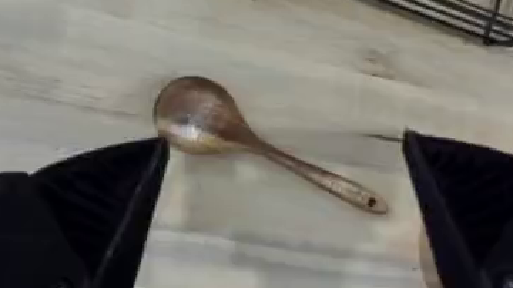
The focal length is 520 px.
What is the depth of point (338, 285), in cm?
49.3
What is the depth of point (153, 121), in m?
0.476
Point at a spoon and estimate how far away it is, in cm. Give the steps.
Position in the image: (201, 123)
Edges: (159, 97), (387, 211)
Apparent size = √((387 - 159)² + (211 - 97)²) = 255 px
Actual size ≈ 23.9 cm
Depth = focal length × actual size / apparent size = 520 × 23.9 / 255 = 48.7 cm
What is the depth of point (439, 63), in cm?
53.3
